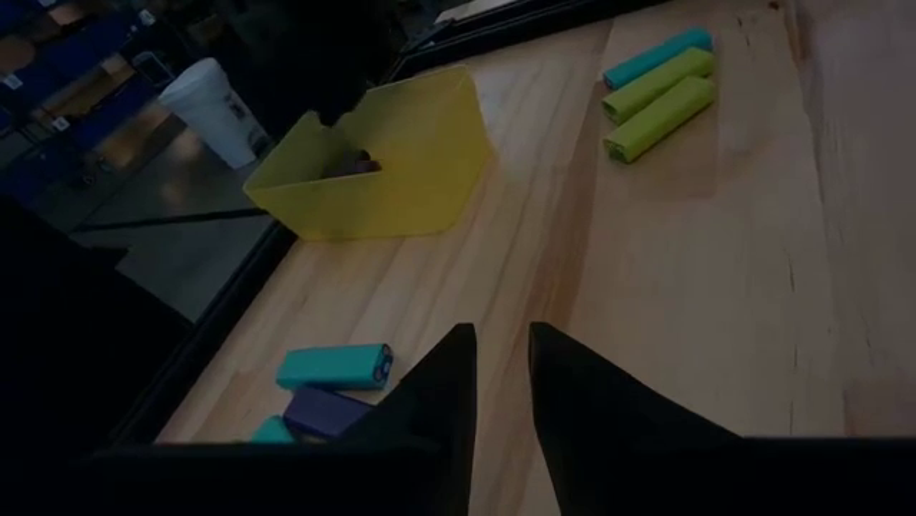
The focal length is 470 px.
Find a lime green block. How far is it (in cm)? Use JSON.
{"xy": [627, 101], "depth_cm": 32.3}
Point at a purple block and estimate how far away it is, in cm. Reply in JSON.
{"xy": [322, 413], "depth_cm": 25.5}
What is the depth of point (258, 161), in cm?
310.6
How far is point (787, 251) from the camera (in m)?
0.215
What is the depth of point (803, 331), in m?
0.190
